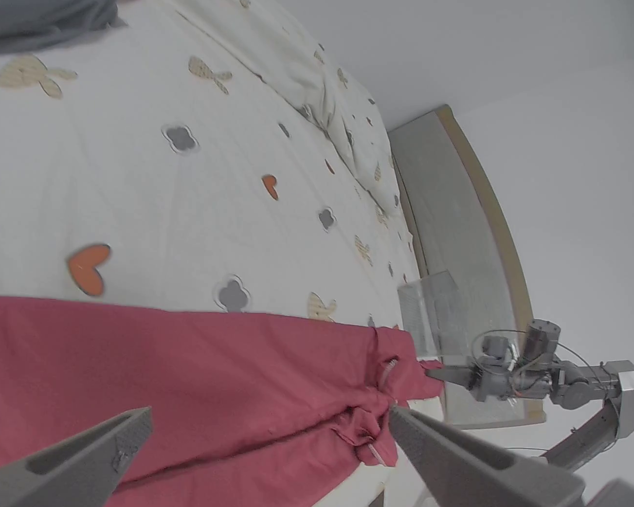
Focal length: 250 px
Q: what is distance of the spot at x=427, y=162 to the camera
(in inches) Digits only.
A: 49.2
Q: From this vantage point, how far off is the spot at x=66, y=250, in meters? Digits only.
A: 0.127
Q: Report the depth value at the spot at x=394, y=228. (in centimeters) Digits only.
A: 91.5
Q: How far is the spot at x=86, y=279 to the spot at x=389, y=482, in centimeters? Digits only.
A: 64.4
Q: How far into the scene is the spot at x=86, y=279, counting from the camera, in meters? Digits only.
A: 0.134
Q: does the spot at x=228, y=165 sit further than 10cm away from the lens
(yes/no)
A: yes
